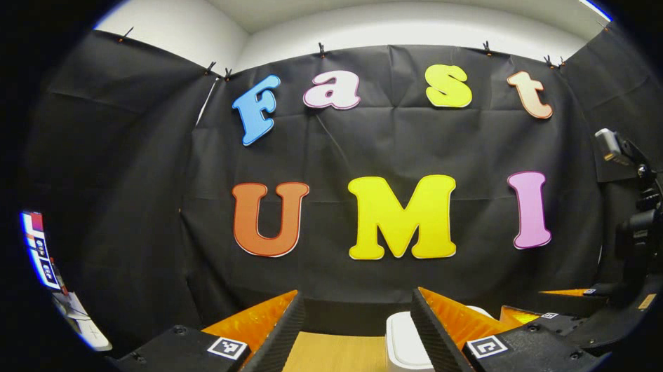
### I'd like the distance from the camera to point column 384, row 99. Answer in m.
0.684

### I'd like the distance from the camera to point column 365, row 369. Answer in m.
0.375

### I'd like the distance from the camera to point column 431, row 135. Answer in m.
0.633

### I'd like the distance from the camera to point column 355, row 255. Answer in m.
0.624

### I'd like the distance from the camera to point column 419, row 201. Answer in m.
0.610

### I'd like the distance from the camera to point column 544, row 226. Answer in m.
0.463

